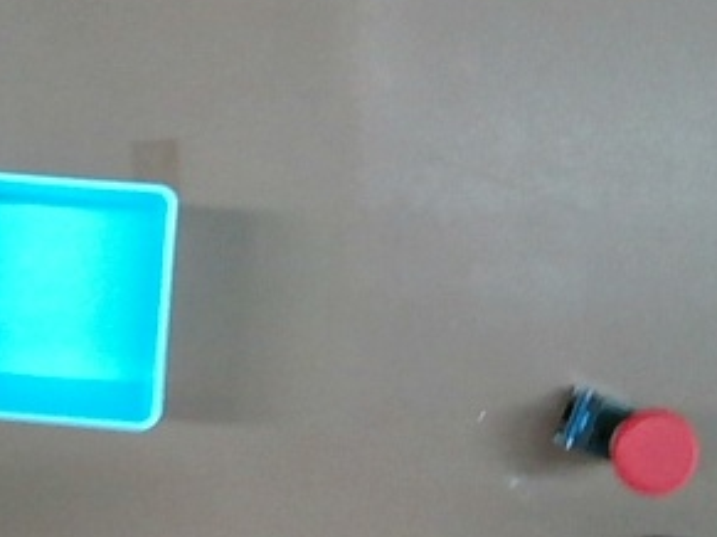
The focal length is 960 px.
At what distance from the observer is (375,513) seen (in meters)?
0.50

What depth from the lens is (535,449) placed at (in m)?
0.51

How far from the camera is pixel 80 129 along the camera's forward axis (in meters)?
0.47

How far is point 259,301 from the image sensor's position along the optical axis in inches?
19.15

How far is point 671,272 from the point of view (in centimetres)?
51.8

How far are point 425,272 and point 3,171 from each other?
0.22m

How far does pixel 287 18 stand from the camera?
1.587ft

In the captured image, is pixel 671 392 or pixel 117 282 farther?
pixel 671 392

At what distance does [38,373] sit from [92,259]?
65 mm

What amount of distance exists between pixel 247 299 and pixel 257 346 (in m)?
0.03

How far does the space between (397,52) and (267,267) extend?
12.7 cm

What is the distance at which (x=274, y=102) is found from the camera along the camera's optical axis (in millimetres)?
484

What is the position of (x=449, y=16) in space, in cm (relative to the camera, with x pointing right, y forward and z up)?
(4.5, 49.6, 12.7)

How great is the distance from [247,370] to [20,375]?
0.12 m

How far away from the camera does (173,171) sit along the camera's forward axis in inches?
18.80

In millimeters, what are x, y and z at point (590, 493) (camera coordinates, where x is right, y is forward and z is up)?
(119, 516, -118)

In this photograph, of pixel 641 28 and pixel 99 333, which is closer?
pixel 99 333

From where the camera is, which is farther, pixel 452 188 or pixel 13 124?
pixel 452 188

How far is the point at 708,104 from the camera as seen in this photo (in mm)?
518

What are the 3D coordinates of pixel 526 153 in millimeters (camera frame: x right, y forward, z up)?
(83, 505, 58)

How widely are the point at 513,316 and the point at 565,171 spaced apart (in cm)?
7.9
